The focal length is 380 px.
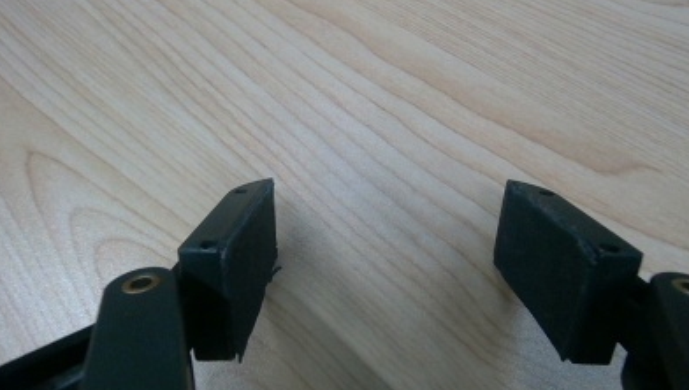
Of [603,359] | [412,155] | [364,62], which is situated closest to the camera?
[603,359]

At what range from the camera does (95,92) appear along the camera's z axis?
14.1 centimetres

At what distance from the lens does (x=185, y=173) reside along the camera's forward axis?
12.3 cm

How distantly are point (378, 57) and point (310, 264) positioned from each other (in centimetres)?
8.6

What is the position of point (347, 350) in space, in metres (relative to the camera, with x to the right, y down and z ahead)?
(0.001, 0.039, 0.097)

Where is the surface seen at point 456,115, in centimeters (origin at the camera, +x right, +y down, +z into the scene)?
(3.9, -2.8, 13.3)

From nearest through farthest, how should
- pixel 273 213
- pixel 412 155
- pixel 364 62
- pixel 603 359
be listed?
pixel 603 359, pixel 273 213, pixel 412 155, pixel 364 62

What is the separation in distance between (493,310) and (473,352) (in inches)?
0.49

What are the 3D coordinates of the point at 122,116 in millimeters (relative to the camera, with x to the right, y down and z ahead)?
(-78, -28, 135)

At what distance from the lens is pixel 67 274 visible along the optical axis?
0.11 metres

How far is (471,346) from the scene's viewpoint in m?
0.10

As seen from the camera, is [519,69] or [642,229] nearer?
[642,229]

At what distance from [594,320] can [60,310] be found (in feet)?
0.41

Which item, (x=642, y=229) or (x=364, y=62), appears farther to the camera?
(x=364, y=62)

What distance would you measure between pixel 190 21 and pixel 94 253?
10.3cm

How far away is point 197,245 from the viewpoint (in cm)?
6.7

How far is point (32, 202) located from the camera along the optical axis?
0.12 meters

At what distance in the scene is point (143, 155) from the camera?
0.13 metres

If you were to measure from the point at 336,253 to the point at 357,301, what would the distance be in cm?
1.5

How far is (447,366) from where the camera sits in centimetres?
9.5

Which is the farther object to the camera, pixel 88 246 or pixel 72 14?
pixel 72 14

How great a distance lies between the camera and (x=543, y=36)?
15.2 centimetres

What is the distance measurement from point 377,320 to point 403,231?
0.088 feet
